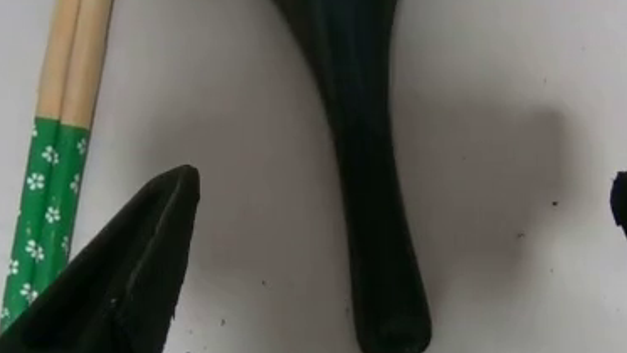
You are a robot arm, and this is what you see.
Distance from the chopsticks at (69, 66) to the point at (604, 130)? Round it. 16 centimetres
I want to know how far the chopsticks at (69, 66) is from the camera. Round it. 17 centimetres
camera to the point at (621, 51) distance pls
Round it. 17 centimetres
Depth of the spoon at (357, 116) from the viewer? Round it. 16 centimetres
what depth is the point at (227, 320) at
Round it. 17 centimetres
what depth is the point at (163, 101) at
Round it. 17 centimetres
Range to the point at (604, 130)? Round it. 17 centimetres
